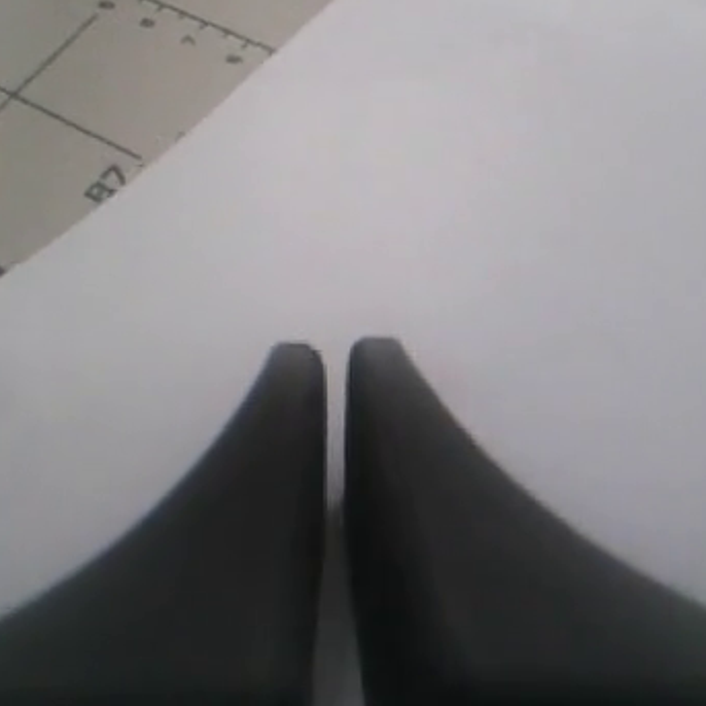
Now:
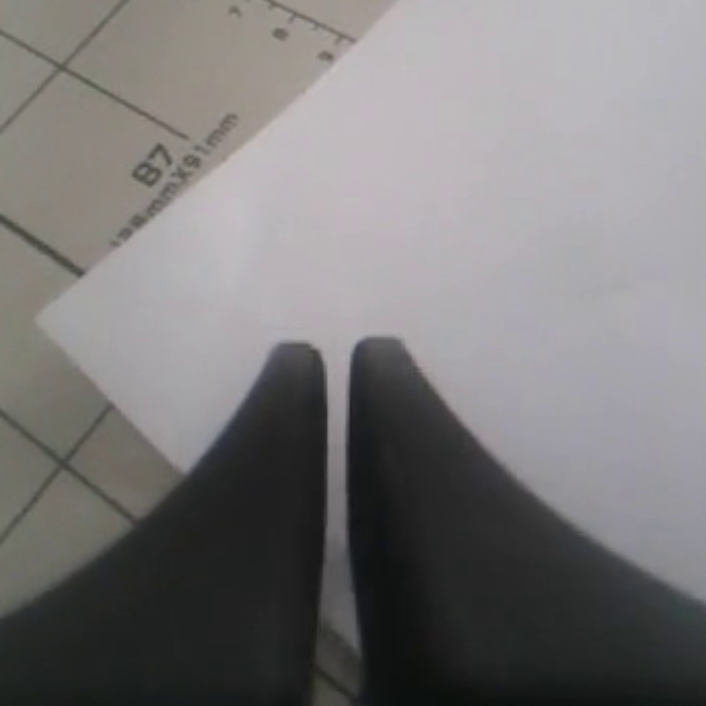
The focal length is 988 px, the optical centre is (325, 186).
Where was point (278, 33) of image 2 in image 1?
[231, 59]
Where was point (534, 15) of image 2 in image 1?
[480, 37]
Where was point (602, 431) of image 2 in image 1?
[560, 422]
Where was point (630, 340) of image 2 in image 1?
[585, 334]
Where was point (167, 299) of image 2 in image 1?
[119, 312]
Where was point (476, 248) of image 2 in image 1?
[430, 252]
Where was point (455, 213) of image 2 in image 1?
[409, 219]
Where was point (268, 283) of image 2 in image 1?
[223, 292]
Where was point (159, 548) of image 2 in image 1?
on the gripper
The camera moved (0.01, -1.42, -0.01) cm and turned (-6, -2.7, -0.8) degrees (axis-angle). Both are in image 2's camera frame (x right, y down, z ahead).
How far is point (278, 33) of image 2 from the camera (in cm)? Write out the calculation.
Match in image 1: (231, 59)
Lens distortion: small
With the camera's turn undone = (231, 59) rotated by (6, 2.7, 0.8) degrees = (279, -48)
Disparity in y = -48 − 33 = -81 px
Pixels from centre = -48 − 186 = -234 px
Depth = (focal length × move down − pixels from centre × move ahead) / disparity = (988 × (-1.42) − (-234) × (-0.01)) / (-81) = (-1402.96 − 2.34) / (-81) = -1405.3 / (-81) = 17.3 cm
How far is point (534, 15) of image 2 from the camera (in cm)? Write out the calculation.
Match in image 1: (480, 37)
Lens distortion: small
With the camera's turn undone = (480, 37) rotated by (6, 2.7, 0.8) degrees = (535, -70)
Disparity in y = -70 − 15 = -85 px
Pixels from centre = -70 − 186 = -256 px
Depth = (focal length × move down − pixels from centre × move ahead) / disparity = (988 × (-1.42) − (-256) × (-0.01)) / (-85) = (-1402.96 − 2.56) / (-85) = -1405.52 / (-85) = 16.5 cm
